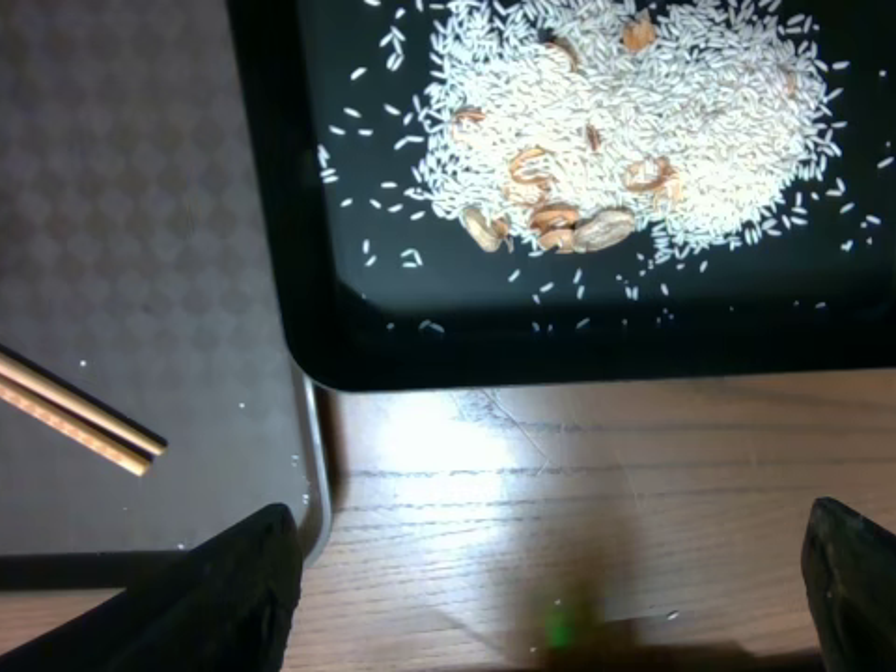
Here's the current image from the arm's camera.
From where the picture was taken, the black tray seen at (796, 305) is about 272 millimetres away.
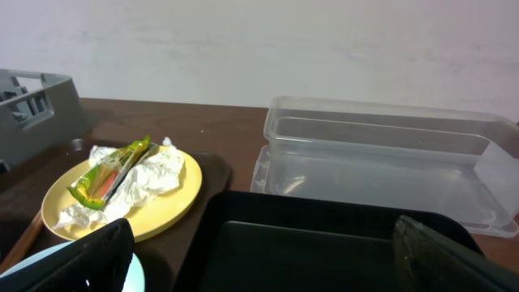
From where the picture was taken, the black tray seen at (276, 242) is about 292 millimetres away.
